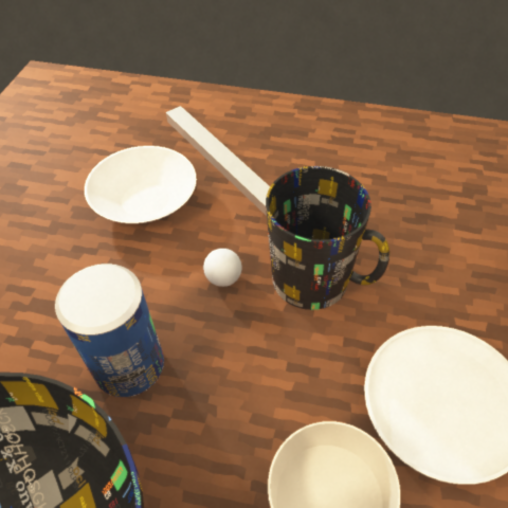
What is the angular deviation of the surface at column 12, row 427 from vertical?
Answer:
~29°
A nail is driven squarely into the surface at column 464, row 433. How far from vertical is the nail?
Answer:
~0°
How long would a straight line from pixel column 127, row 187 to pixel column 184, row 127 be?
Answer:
~122 millimetres
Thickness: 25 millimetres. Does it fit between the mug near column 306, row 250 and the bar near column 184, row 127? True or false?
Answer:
False
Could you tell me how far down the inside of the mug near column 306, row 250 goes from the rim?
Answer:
~115 millimetres
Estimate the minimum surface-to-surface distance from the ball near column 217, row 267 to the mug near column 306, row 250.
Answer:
~31 millimetres
